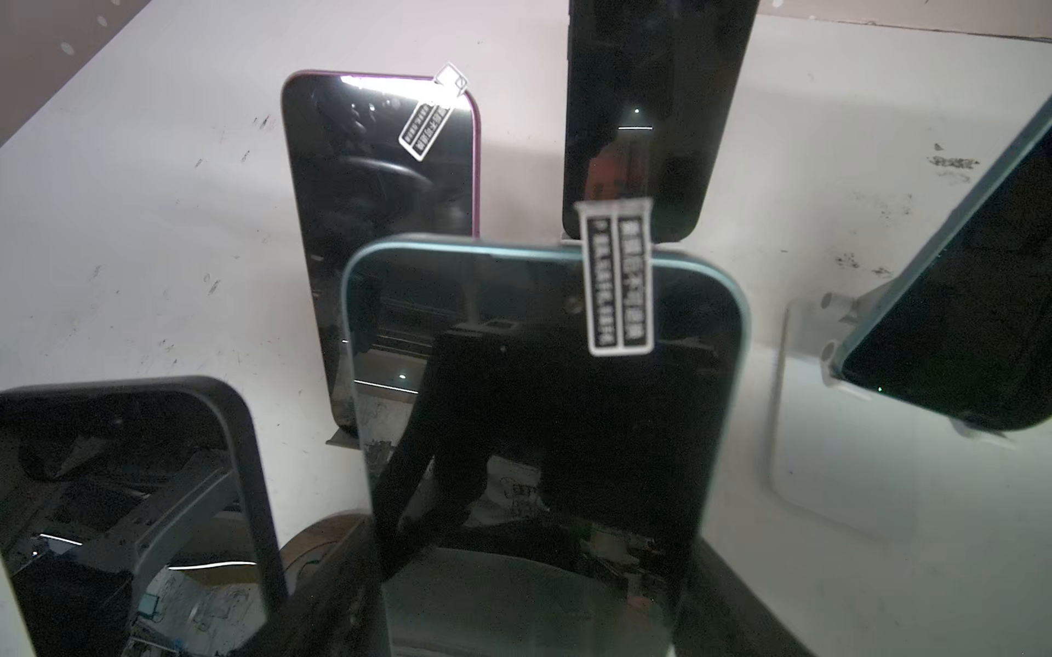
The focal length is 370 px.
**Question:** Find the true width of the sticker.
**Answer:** 0.011 m

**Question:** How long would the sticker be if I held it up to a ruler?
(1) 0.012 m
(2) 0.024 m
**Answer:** 2

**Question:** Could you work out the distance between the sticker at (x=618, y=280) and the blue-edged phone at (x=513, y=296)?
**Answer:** 0.018 m

